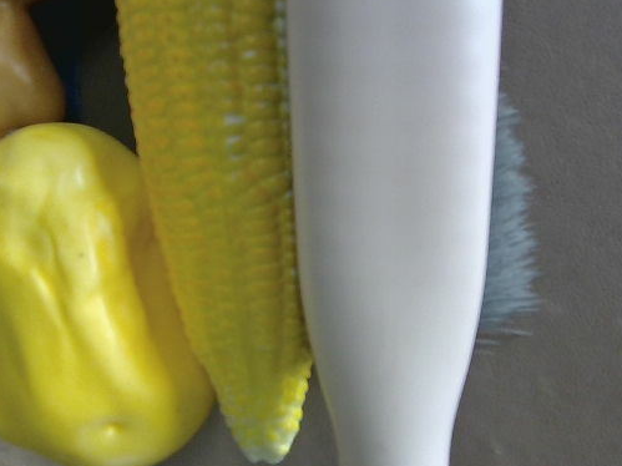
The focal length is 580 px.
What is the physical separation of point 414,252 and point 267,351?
4.1 centimetres

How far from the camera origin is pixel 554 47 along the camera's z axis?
15.2 centimetres

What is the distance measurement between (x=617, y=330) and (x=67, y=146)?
5.80 inches

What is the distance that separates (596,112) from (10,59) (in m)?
0.15

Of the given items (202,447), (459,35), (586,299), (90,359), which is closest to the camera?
(459,35)

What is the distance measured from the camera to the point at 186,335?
136 mm

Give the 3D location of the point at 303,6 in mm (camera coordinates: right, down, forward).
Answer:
(-1, -34, 86)

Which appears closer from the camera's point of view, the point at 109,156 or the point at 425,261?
the point at 425,261

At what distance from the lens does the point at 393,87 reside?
82mm

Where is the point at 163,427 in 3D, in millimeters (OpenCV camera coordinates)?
(-35, 46, 137)

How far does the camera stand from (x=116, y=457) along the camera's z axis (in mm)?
138

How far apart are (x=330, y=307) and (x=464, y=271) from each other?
0.072 ft

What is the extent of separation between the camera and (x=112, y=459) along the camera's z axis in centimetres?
13.8

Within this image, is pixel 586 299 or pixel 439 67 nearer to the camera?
pixel 439 67

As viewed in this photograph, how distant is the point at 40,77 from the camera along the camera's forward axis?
0.511ft

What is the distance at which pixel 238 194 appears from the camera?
10.6cm

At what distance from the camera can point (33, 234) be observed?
4.96 inches

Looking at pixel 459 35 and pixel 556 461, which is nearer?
pixel 459 35

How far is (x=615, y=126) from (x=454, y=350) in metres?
0.09

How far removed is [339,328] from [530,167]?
0.297ft

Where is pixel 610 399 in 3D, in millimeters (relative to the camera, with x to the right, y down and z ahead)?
(83, 46, 157)

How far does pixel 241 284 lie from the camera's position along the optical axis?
0.11m

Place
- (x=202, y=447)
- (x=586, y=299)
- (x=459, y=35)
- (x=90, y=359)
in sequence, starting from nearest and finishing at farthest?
(x=459, y=35) → (x=90, y=359) → (x=586, y=299) → (x=202, y=447)
